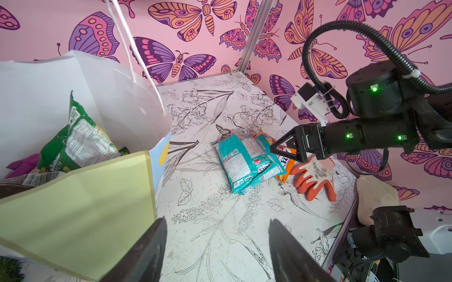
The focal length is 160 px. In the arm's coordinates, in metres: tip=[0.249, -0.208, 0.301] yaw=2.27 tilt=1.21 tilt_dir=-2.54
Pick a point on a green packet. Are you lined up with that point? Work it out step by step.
Green packet: pixel (82, 146)
Where the gripper would land if lowered vertically: (178, 272)
Gap right in the picture ≈ -0.140 m
Gap up in the picture ≈ 0.094 m
Picture right, in the arm's axes = (cos(yaw), sin(yaw)) = (cos(2.27), sin(2.27)) = (-0.644, 0.765)
Picture up, in the arm's axes = (-sin(yaw), cos(yaw)) = (-0.765, -0.644)
Move = gap right · picture right + gap up · picture up = -0.140 · (-0.644, 0.765) + 0.094 · (-0.765, -0.644) = (0.018, -0.168) m
Goal = tip + move = (0.249, -0.208) + (0.018, -0.168) = (0.267, -0.376) m
Distance to move = √(0.018² + (-0.168)²) = 0.169 m
Lined up (within 0.02 m)? 0.169 ≥ 0.02, so no
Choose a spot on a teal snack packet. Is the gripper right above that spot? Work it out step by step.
Teal snack packet: pixel (245, 162)
Where the gripper would land if lowered vertically: (178, 272)
Gap right in the picture ≈ 0.142 m
Gap up in the picture ≈ 0.217 m
Picture right, in the arm's axes = (cos(yaw), sin(yaw)) = (cos(2.27), sin(2.27)) = (-0.644, 0.765)
Picture up, in the arm's axes = (-sin(yaw), cos(yaw)) = (-0.765, -0.644)
Move = gap right · picture right + gap up · picture up = 0.142 · (-0.644, 0.765) + 0.217 · (-0.765, -0.644) = (-0.257, -0.031) m
Goal = tip + move = (0.249, -0.208) + (-0.257, -0.031) = (-0.008, -0.239) m
Distance to move = √((-0.257)² + (-0.031)²) = 0.259 m
Lined up (within 0.02 m)? 0.259 ≥ 0.02, so no
